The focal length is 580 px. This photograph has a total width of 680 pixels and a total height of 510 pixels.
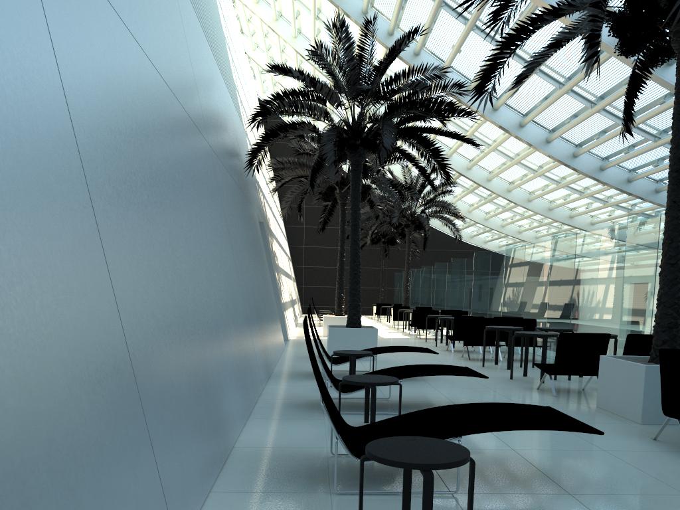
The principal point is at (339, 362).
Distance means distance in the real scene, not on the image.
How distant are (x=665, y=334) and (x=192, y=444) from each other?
5.60 metres

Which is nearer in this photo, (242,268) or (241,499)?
(241,499)

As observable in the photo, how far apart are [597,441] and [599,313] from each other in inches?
235

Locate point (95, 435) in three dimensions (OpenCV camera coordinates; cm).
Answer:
(-95, 28, 224)

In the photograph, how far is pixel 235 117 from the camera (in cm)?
1309

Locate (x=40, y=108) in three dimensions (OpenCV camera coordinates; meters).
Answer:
(-1.22, -1.03, 2.35)

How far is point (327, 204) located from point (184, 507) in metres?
17.1

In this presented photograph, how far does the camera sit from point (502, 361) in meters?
12.1

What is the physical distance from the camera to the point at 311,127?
11.5 m

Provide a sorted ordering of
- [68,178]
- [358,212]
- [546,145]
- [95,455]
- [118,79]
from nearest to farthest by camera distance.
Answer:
[95,455] → [68,178] → [118,79] → [358,212] → [546,145]

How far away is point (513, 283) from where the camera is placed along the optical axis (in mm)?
14558

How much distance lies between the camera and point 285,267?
81.2 ft

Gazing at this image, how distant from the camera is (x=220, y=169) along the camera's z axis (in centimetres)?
814

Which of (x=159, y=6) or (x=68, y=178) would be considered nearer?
(x=68, y=178)

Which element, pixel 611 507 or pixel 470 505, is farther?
pixel 611 507

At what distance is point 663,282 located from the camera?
6.63 meters

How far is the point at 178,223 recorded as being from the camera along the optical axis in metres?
4.58

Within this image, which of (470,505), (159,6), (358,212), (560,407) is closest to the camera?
(470,505)

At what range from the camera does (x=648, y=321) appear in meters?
9.01

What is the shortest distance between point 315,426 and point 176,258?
2288 mm

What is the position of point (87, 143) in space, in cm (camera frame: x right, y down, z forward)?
(-124, -107, 283)

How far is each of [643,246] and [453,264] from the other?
11.4 m

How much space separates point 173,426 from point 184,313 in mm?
1119
